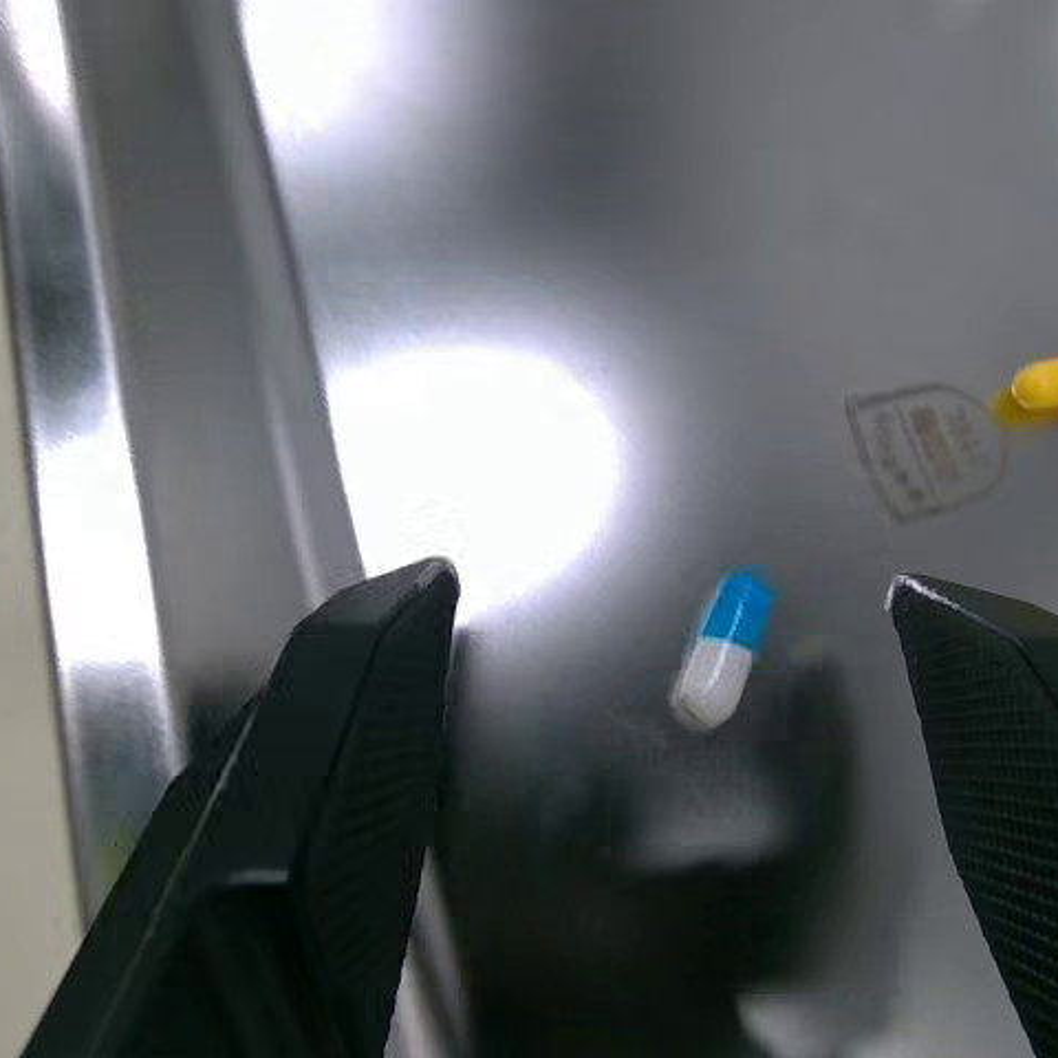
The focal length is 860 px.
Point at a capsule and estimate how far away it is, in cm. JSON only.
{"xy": [706, 695], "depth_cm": 11.2}
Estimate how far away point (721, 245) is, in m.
0.138
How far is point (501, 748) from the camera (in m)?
0.108
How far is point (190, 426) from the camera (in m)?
0.110
